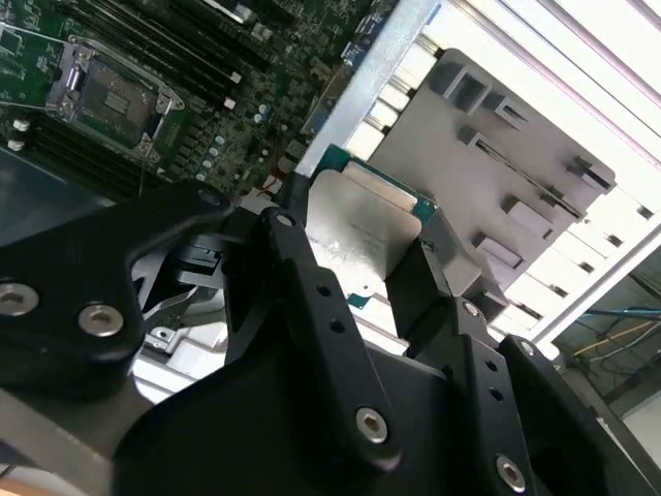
Pixel [150, 150] has a depth from the camera of 14.8 inches.
Measured in 3D, the distance from pixel [320, 32] to pixel [496, 281] is 12.4 inches.
Between pixel [62, 37] and pixel [39, 268], the distance is 14.5 inches.
Pixel [320, 32] is at a depth of 13.2 inches.
The distance between the lens and pixel [62, 37] is 13.2 inches.
The vector from pixel [541, 404] to pixel [150, 150] has a length of 14.7 inches.
